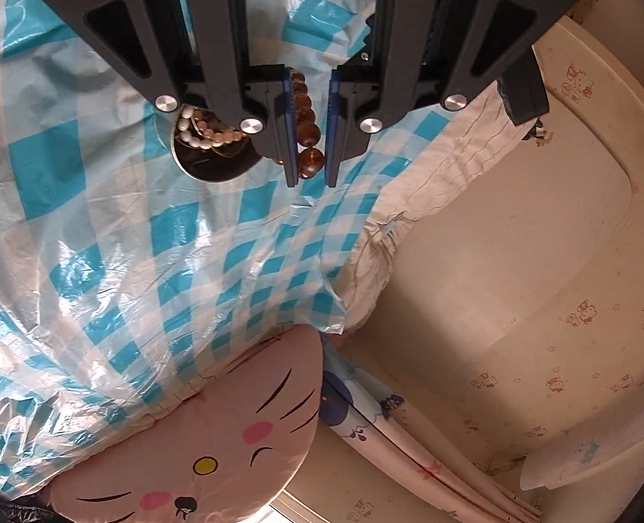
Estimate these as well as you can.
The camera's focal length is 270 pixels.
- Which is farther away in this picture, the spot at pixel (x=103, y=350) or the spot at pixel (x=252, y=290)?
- the spot at pixel (x=252, y=290)
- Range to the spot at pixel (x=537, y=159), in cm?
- 56.7 cm
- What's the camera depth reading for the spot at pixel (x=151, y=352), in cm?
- 38.9 cm
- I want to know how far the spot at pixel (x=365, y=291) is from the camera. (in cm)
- 87.8 cm
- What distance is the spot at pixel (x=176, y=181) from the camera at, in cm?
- 21.6 cm
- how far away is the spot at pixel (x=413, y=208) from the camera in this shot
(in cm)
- 68.1 cm
